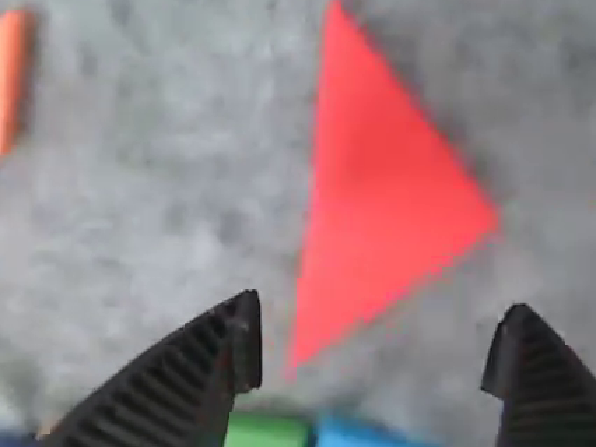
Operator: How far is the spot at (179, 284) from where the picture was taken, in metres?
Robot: about 0.174 m
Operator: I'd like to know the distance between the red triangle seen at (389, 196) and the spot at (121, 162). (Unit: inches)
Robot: about 2.7 in
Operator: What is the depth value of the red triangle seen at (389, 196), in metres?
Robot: about 0.160 m
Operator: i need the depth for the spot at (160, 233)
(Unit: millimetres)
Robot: about 169 mm
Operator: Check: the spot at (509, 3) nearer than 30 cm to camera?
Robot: yes
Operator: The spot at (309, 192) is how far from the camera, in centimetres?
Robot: about 16.4 cm
